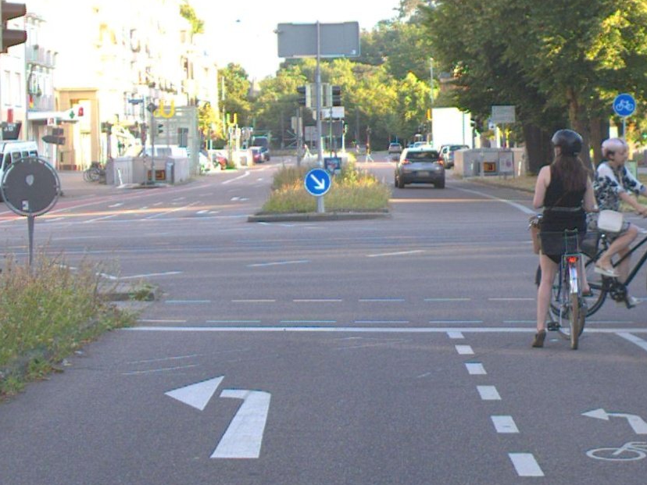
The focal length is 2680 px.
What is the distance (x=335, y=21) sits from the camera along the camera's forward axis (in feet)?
214

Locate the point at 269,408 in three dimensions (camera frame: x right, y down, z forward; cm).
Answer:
(-32, 99, 1605)

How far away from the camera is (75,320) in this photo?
2038 centimetres

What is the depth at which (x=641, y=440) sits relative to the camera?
14.4 m

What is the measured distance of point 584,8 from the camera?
79.5 m

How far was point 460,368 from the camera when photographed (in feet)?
63.2

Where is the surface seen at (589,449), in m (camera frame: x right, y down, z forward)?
(1.39, 1.07, 13.95)

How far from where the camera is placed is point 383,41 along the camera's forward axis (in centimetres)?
6522

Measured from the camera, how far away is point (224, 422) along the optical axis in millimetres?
15200

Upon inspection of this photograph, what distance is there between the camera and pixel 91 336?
769 inches

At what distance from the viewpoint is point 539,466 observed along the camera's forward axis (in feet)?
43.1
